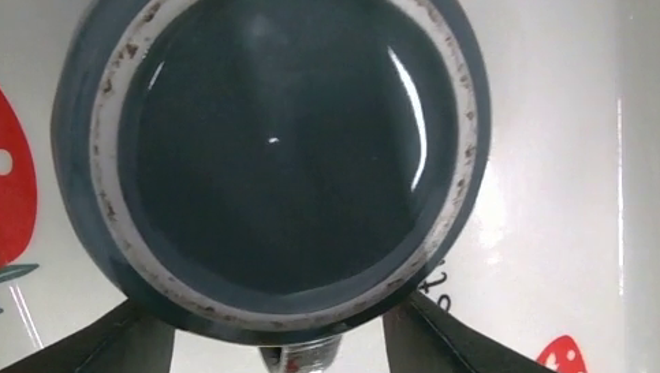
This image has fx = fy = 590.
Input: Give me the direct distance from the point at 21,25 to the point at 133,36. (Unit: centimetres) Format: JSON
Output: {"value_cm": 9.4}
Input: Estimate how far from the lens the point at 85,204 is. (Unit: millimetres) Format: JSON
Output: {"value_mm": 97}
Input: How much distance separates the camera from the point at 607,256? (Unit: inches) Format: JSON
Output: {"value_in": 9.6}
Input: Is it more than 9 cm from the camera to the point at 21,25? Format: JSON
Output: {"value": true}
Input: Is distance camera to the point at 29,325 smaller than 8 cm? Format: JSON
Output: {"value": false}
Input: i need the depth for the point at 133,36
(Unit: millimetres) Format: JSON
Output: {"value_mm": 91}
